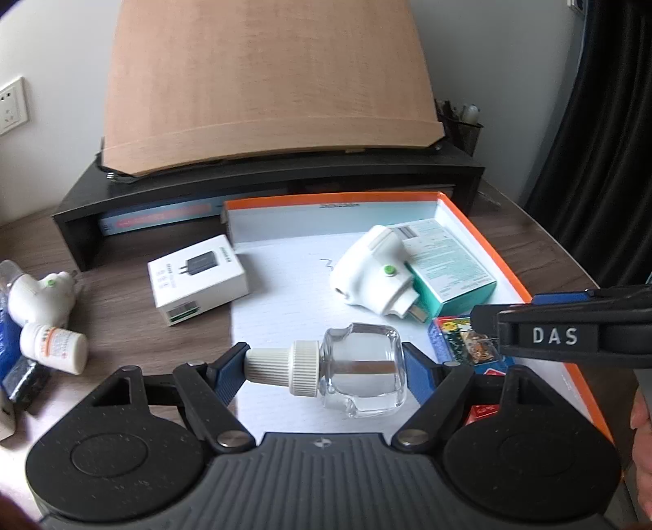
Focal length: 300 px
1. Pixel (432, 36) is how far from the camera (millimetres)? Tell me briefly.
Measured from the camera, pixel (432, 36) is 373 millimetres away.
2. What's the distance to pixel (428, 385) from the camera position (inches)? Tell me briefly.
The depth of pixel (428, 385) is 4.0 inches.
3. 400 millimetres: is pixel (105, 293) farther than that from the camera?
No.
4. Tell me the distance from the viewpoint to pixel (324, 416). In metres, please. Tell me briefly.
Pixel (324, 416) has a depth from the camera of 0.181 metres.
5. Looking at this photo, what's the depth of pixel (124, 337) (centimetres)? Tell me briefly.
The camera is separated from pixel (124, 337) by 20.8 centimetres.
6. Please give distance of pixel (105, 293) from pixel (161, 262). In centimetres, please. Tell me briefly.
Pixel (161, 262) lies at a distance from pixel (105, 293) of about 7.6 centimetres.
